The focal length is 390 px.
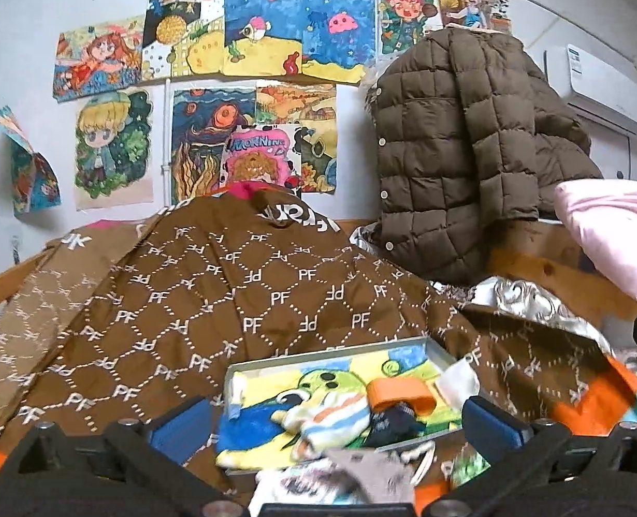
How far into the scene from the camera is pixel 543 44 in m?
1.391

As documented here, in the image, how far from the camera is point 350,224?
4.174ft

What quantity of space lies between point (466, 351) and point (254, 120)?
943 mm

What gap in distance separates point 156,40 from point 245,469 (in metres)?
1.245

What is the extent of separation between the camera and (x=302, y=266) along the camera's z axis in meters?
0.762

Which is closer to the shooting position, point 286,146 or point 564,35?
point 286,146

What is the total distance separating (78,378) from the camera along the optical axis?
436mm

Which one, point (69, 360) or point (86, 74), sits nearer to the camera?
point (69, 360)

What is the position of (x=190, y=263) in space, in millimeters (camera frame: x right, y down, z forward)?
(-258, 5, 751)

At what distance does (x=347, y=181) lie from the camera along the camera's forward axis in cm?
129.5

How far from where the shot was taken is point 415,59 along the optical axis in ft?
2.955

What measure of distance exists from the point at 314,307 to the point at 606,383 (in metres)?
0.501

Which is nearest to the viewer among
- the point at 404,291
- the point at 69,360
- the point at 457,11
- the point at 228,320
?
the point at 69,360

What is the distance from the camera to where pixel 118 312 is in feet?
1.989

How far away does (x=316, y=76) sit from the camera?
1.195 m

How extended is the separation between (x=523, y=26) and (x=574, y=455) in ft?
6.258

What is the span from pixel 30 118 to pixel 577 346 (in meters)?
1.574

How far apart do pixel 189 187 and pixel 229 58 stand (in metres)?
0.440

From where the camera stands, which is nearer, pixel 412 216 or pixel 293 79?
pixel 412 216

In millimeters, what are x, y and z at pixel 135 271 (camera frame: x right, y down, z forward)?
(-362, 17, 709)

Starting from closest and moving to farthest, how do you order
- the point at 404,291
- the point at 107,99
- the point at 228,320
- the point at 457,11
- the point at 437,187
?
the point at 228,320 < the point at 404,291 < the point at 437,187 < the point at 107,99 < the point at 457,11

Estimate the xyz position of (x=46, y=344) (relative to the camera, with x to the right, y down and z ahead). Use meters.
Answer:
(-0.487, 0.134, 0.551)

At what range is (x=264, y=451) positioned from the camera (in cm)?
46.1
